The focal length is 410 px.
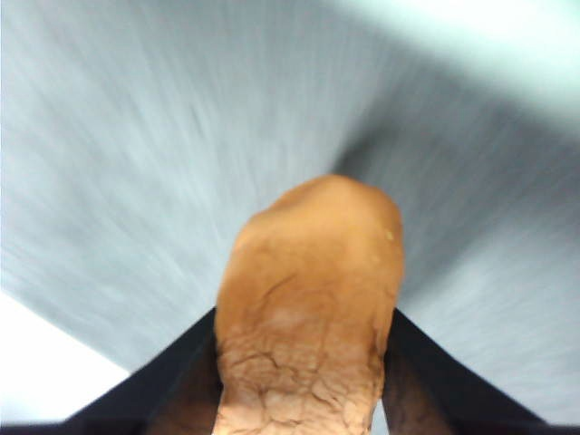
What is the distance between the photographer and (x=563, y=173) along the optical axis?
138mm

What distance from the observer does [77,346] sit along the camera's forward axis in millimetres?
233

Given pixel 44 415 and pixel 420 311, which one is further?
pixel 44 415

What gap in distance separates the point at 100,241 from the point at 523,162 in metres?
0.188

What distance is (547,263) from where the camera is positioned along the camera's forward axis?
0.150 metres

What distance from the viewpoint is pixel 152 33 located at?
0.160 metres

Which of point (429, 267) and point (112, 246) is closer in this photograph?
point (429, 267)

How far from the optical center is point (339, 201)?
10.3 cm

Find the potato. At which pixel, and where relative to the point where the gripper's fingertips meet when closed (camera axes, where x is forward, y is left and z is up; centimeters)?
(308, 307), offset (-3.4, -0.1, 1.0)

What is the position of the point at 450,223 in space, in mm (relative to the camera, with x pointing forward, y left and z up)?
(154, -58, -3)

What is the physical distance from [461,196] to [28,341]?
0.822 ft

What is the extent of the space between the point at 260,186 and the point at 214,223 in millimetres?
29

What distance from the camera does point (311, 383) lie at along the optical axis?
0.282 feet

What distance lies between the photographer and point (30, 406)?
0.258 metres

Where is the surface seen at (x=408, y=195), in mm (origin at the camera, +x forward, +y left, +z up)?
(155, -42, 8)

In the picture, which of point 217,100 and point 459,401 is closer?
point 459,401

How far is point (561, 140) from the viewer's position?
0.134 m

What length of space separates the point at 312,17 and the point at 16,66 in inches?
5.36
